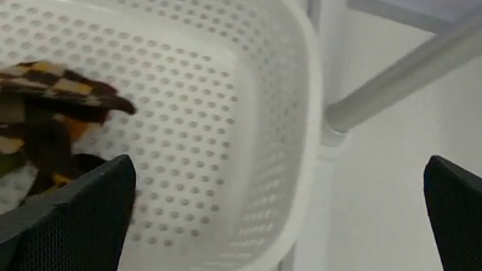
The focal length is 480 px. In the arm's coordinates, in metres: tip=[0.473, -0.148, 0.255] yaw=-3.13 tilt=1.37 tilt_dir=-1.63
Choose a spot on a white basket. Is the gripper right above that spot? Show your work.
White basket: pixel (253, 125)
Spot straight below the gripper: (183, 269)
Error right in the image ≈ 0.051 m
Error up in the image ≈ 0.125 m
Image right, in the arm's axes = (cos(yaw), sin(yaw)) = (cos(-3.13), sin(-3.13)) = (-1.000, -0.012)
Image up, in the arm's axes = (-sin(yaw), cos(yaw)) = (0.012, -1.000)
Move = error right × image right + error up × image up = 0.051 × (-1.000, -0.012) + 0.125 × (0.012, -1.000) = (-0.049, -0.126) m
Goal = tip + move = (0.473, -0.148) + (-0.049, -0.126) = (0.424, -0.274) m
Distance to move = √((-0.049)² + (-0.126)²) = 0.135 m
Lined up (within 0.02 m)? 0.135 ≥ 0.02, so no
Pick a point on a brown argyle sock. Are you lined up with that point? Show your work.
Brown argyle sock: pixel (23, 102)
Spot straight below the gripper: (183, 269)
Error right in the image ≈ -0.115 m
Error up in the image ≈ 0.100 m
Image right, in the arm's axes = (cos(yaw), sin(yaw)) = (cos(-3.13), sin(-3.13)) = (-1.000, -0.012)
Image up, in the arm's axes = (-sin(yaw), cos(yaw)) = (0.012, -1.000)
Move = error right × image right + error up × image up = -0.115 × (-1.000, -0.012) + 0.100 × (0.012, -1.000) = (0.116, -0.099) m
Goal = tip + move = (0.473, -0.148) + (0.116, -0.099) = (0.589, -0.247) m
Distance to move = √(0.116² + (-0.099)²) = 0.153 m
Lined up (within 0.02 m)? 0.153 ≥ 0.02, so no
